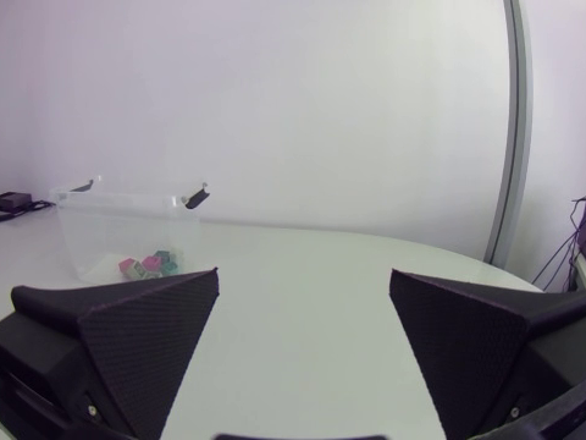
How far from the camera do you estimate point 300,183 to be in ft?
2.588

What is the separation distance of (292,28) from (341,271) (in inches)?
26.00

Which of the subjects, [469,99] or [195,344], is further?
[469,99]

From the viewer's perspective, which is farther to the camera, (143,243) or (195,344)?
(143,243)

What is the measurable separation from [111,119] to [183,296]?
36.67 inches

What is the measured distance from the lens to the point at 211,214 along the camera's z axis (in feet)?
2.687

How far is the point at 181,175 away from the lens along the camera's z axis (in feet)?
2.574

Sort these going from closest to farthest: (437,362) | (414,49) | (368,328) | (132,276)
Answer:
1. (437,362)
2. (368,328)
3. (132,276)
4. (414,49)

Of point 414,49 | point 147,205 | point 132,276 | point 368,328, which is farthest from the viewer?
point 414,49

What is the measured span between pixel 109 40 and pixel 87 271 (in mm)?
773

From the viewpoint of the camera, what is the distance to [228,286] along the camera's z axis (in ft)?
1.586

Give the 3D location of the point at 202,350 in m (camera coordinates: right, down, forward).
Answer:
(-0.121, 0.172, 0.324)

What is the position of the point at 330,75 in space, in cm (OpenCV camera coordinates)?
(10.0, -40.1, 69.3)

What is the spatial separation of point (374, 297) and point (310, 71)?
0.601 m

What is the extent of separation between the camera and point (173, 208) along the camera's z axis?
362 mm

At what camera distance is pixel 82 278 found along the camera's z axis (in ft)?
1.381

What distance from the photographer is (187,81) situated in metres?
0.699

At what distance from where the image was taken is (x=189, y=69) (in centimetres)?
68.7

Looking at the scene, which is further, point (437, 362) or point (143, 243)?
point (143, 243)

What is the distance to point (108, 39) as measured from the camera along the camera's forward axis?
63.9 centimetres

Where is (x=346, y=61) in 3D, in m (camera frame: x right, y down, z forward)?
(0.145, -0.443, 0.679)

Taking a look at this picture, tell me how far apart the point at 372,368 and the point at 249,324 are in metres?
0.186

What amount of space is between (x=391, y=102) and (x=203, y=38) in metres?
0.586
